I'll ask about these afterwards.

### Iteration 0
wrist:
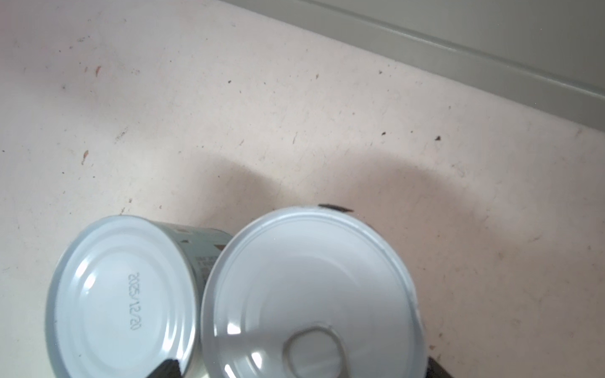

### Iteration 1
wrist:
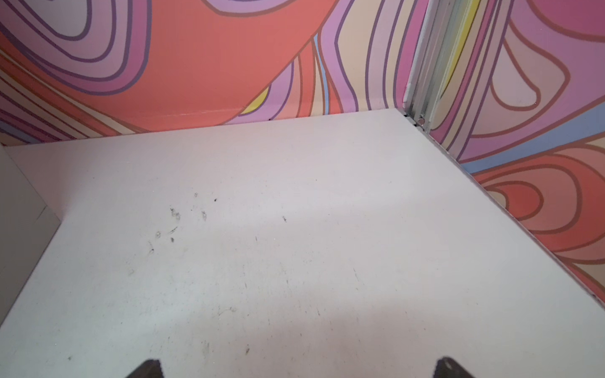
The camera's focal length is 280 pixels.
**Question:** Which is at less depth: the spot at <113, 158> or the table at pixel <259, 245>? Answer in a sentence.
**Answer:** Of the spot at <113, 158> and the table at pixel <259, 245>, the camera is closer to the table at pixel <259, 245>.

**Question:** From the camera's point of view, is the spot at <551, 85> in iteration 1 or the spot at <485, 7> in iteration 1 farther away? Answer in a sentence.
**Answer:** As for the spot at <485, 7> in iteration 1 and the spot at <551, 85> in iteration 1, the farther away is the spot at <485, 7> in iteration 1.

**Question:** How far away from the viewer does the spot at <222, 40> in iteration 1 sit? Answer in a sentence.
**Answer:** The camera is separated from the spot at <222, 40> in iteration 1 by 367 millimetres.

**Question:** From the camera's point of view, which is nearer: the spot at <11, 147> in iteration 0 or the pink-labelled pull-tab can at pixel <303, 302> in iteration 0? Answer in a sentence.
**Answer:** Of the spot at <11, 147> in iteration 0 and the pink-labelled pull-tab can at pixel <303, 302> in iteration 0, the camera is closer to the pink-labelled pull-tab can at pixel <303, 302> in iteration 0.

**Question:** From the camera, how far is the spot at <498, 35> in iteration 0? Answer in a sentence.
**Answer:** The spot at <498, 35> in iteration 0 has a depth from the camera of 121 millimetres.

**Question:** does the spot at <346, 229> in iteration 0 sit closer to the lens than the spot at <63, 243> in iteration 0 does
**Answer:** Yes.

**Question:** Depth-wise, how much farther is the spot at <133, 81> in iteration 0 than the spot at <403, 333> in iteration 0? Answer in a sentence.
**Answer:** Along the optical axis, the spot at <133, 81> in iteration 0 is offset behind the spot at <403, 333> in iteration 0 by 127 millimetres.

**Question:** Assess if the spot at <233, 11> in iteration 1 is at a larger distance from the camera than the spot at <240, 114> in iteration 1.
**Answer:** No.

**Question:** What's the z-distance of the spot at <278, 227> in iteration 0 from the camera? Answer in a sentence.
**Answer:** In camera coordinates, the spot at <278, 227> in iteration 0 has a depth of 98 millimetres.

